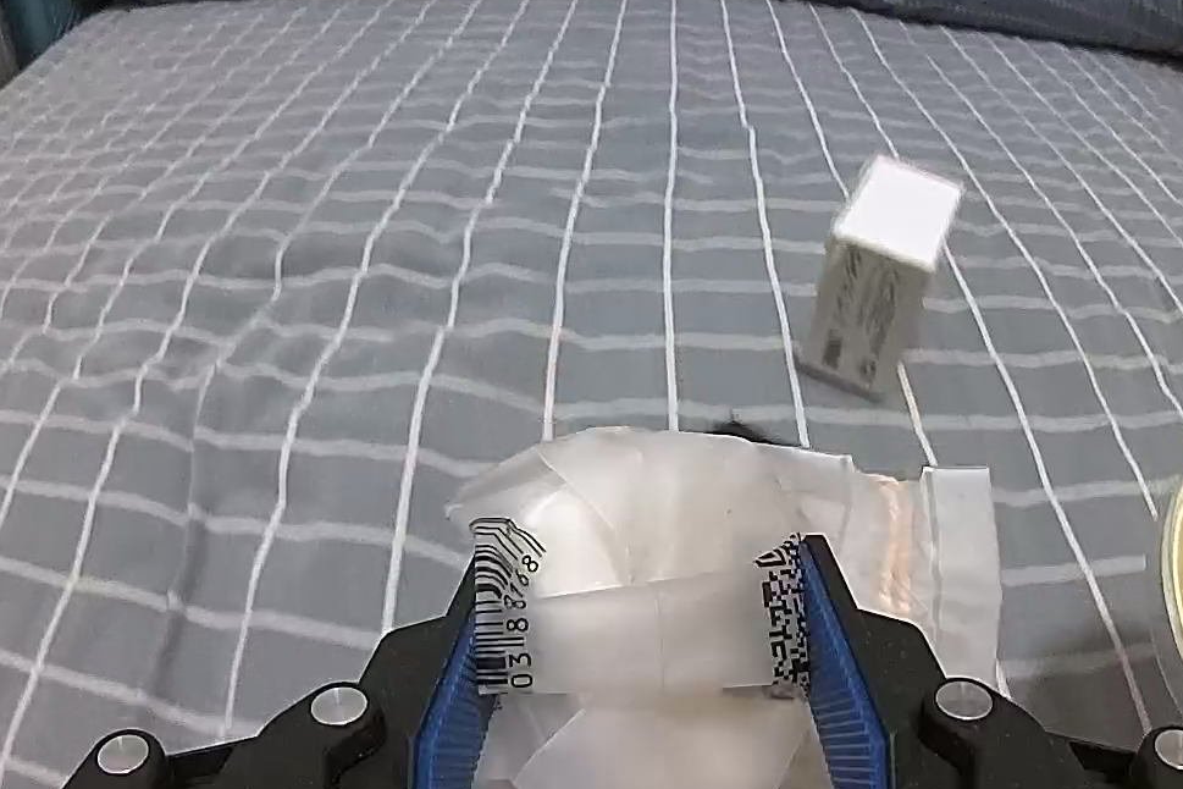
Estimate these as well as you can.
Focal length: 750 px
Which way, left or right, should you tell someone standing in front of the camera and facing it to turn so the white box near (880, 281) is straight ahead?
Left.
If I pad the canvas so the white box near (880, 281) ends up centred, which side needs no padding, right or left?
Left.
